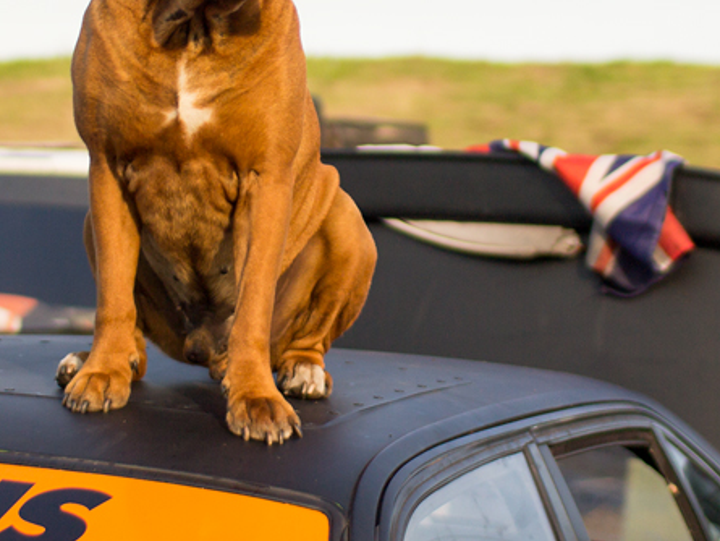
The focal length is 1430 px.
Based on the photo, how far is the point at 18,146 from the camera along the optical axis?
22.9ft

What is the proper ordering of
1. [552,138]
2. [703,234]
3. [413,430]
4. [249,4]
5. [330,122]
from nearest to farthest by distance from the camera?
[413,430] → [249,4] → [703,234] → [330,122] → [552,138]

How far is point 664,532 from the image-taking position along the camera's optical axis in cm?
521

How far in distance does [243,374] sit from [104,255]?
46 cm

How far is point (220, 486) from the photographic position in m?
1.95

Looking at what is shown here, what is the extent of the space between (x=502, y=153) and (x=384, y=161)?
41 cm

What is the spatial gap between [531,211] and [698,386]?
0.80 m

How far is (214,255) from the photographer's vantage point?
2.85m

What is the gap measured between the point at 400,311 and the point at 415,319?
2.3 inches

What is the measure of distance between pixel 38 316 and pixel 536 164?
228cm

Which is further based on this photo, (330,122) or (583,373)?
(330,122)

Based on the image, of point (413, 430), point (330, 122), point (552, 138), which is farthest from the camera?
point (552, 138)

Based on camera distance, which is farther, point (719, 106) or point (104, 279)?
point (719, 106)

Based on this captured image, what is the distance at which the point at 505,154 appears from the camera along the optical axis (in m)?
4.89

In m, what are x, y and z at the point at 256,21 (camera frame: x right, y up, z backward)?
(-0.20, 0.47, -2.71)

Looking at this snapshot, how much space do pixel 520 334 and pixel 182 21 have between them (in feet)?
8.19

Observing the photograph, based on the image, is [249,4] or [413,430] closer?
[413,430]

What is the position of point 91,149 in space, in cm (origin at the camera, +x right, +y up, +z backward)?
(-52, 23, -274)

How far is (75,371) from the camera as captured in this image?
257 centimetres

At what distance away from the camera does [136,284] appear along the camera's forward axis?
2971 mm

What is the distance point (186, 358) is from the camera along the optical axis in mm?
3056

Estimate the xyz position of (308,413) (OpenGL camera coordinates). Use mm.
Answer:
(-86, -236, -2365)

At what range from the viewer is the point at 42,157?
6.41 metres
